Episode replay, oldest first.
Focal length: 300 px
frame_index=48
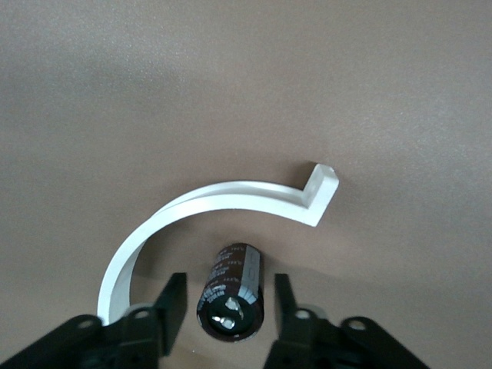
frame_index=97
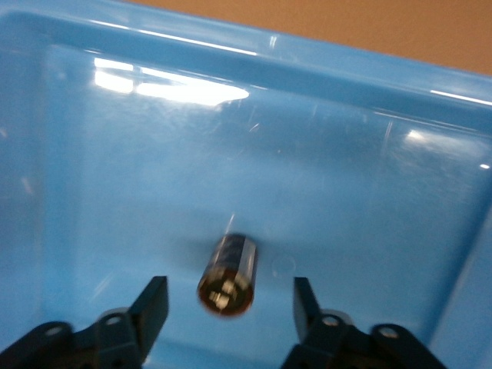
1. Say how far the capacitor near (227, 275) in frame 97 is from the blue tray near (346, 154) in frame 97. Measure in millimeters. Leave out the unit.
98
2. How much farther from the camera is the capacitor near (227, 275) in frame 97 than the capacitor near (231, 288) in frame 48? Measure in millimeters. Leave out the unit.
26
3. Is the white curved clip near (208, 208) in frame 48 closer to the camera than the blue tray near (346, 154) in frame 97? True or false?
true
